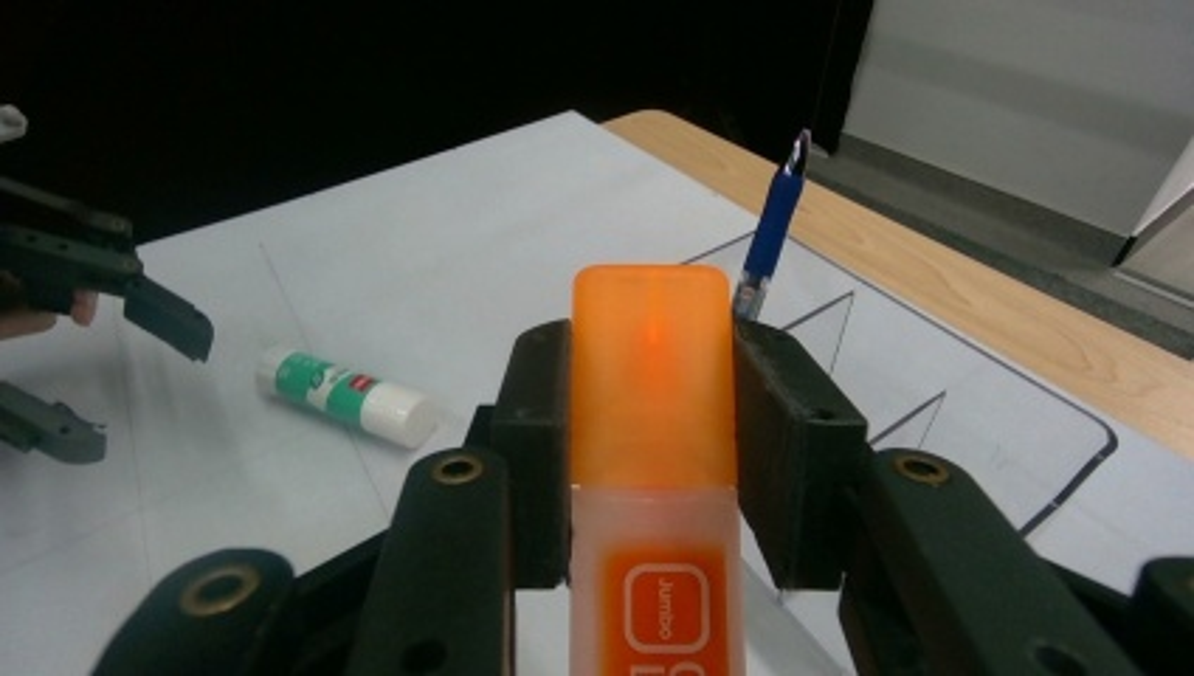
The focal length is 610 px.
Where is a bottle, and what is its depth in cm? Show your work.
Location: (378, 407)
Endpoints: (338, 417), (355, 373)
Apparent size = √((355 − 338)² + (417 − 373)²) = 47 px
Physical size ≈ 2.2 cm
Depth = focal length × physical size / apparent size = 610 × 2.2 / 47 = 28.6 cm
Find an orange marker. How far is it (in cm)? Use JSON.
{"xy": [657, 598], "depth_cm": 7.3}
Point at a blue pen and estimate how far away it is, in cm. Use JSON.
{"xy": [784, 190], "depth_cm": 22.0}
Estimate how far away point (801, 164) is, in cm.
21.8
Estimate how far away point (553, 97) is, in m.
1.105
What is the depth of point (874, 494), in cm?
6.4
